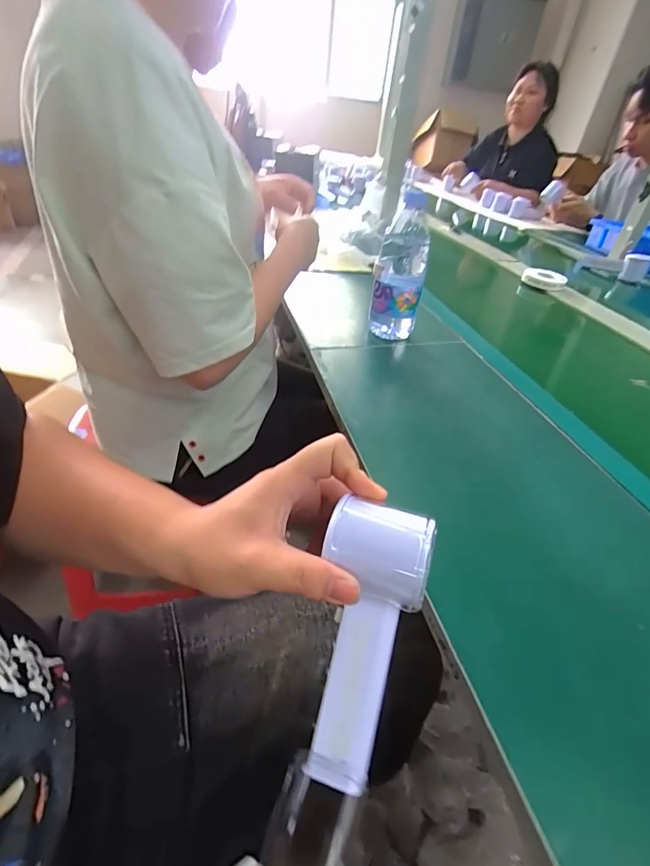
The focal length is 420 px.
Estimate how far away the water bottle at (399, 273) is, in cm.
60.2
